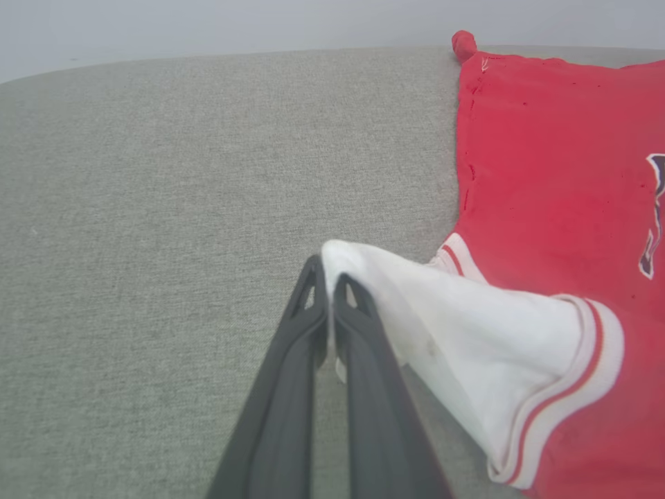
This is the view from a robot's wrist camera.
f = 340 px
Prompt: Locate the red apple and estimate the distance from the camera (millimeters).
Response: This photo doesn't show any red apple.

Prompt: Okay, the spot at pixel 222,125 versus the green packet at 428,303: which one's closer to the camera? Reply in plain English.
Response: I can't tell, because I don't see any green packet.

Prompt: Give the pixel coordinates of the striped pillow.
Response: This photo doesn't show any striped pillow.

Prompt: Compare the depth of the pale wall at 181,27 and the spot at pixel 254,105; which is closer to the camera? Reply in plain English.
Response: The spot at pixel 254,105 is the nearer one.

